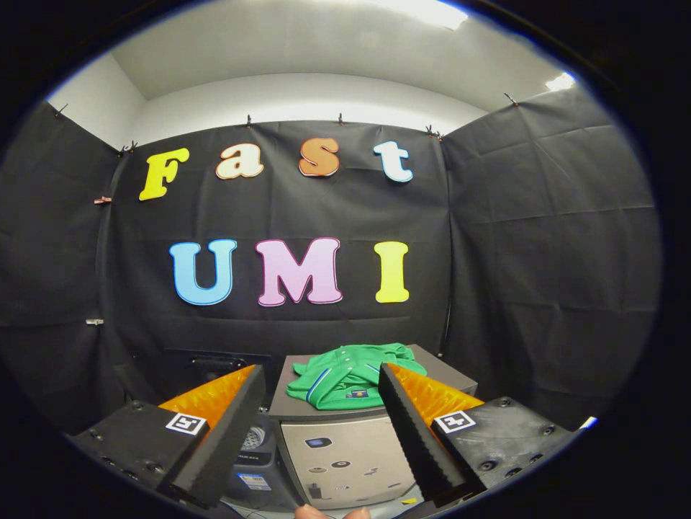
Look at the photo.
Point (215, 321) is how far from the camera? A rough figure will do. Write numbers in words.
eighty-five centimetres

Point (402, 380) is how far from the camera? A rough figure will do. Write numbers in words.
twelve centimetres

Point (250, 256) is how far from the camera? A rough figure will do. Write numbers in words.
ninety-three centimetres

